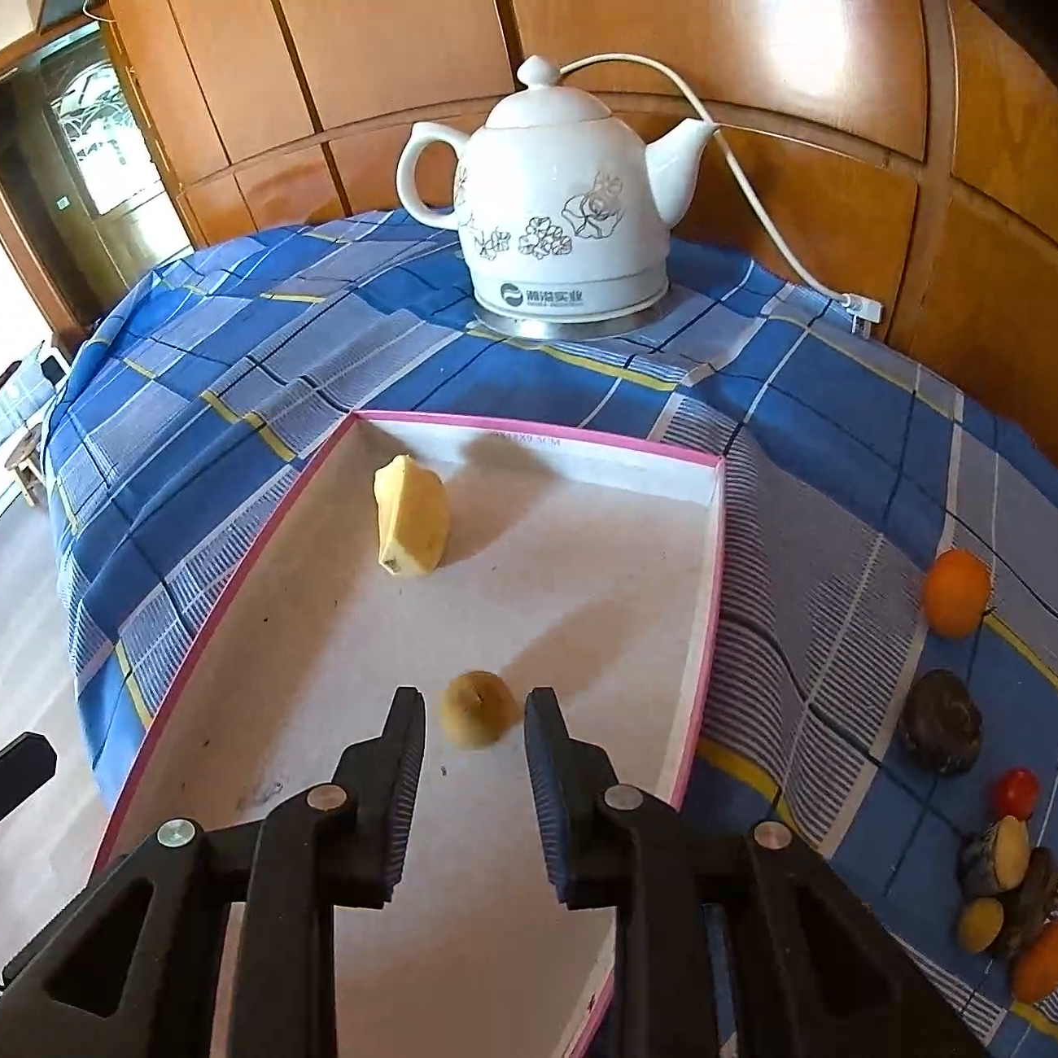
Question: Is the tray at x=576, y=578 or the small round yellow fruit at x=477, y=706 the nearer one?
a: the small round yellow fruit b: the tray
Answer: a: the small round yellow fruit

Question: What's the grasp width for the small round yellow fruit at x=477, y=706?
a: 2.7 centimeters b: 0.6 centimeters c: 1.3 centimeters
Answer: a: 2.7 centimeters

